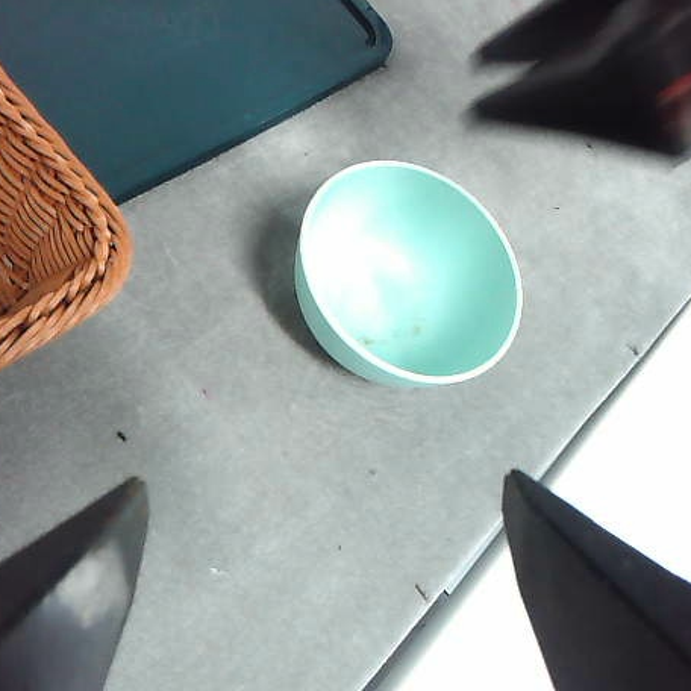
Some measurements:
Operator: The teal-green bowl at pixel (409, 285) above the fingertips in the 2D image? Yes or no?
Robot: yes
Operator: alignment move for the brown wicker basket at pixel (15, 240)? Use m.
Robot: left: 0.138 m and up: 0.001 m
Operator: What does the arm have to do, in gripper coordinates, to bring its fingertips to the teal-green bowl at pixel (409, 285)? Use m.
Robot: right: 0.046 m, down: 0.045 m and forward: 0.277 m
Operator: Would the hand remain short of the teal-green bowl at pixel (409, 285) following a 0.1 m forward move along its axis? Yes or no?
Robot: yes
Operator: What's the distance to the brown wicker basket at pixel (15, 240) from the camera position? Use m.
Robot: 0.303 m
